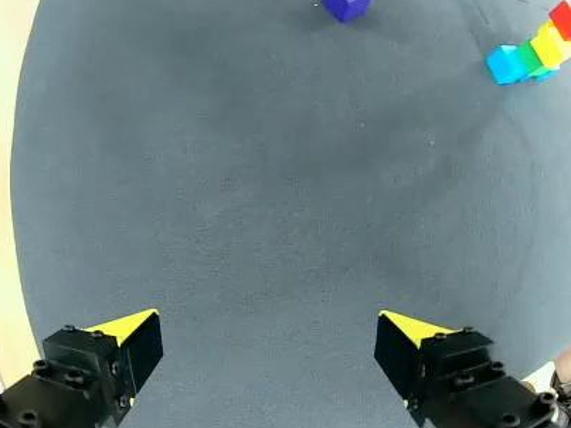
* **range to point (322, 44):** 223 mm
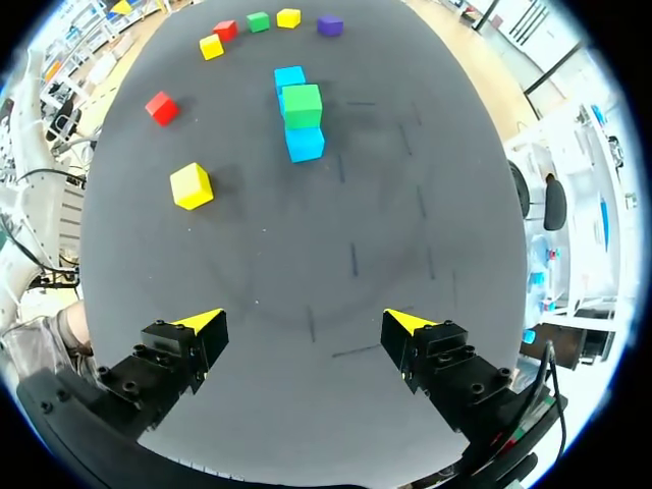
* **range to the stacked green cube near (302, 105):** 149 mm
